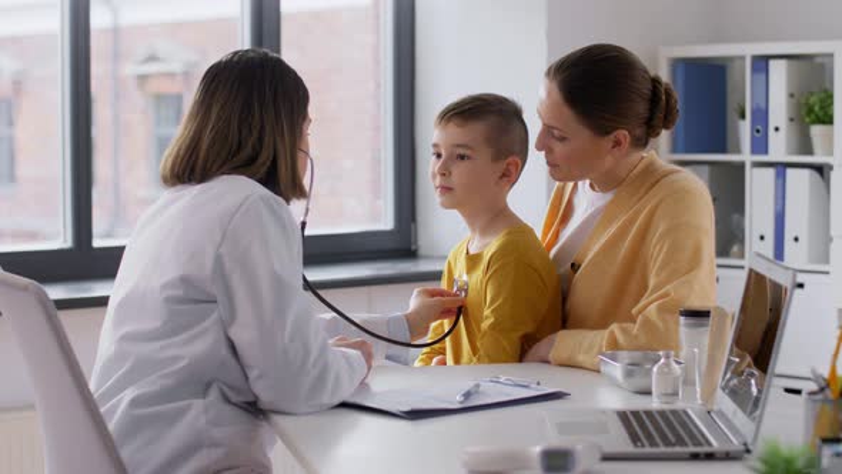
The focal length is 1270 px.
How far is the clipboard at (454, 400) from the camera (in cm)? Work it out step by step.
Edge pixels: (340, 405), (566, 391)
True span ≈ 34.4 cm
Span in pixels = √((566 − 340)² + (405 − 391)²) = 226 px
Distance = focal length × true span / span in pixels = 1270 × 34.4 / 226 = 193.3 cm
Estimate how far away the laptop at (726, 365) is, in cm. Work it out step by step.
Edge pixels: (560, 436), (777, 261)
True span ≈ 36.2 cm
Span in pixels = √((777 − 560)² + (436 − 261)²) = 279 px
Distance = focal length × true span / span in pixels = 1270 × 36.2 / 279 = 164.8 cm
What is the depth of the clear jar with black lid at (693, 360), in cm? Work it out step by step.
Edge pixels: (708, 308), (699, 401)
True span ≈ 14.7 cm
Span in pixels = √((708 − 699)² + (401 − 308)²) = 93 px
Distance = focal length × true span / span in pixels = 1270 × 14.7 / 93 = 200.7 cm
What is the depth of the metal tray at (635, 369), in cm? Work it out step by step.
Edge pixels: (599, 356), (661, 356)
True span ≈ 10.1 cm
Span in pixels = 661 − 599 = 62 px
Distance = focal length × true span / span in pixels = 1270 × 10.1 / 62 = 206.9 cm
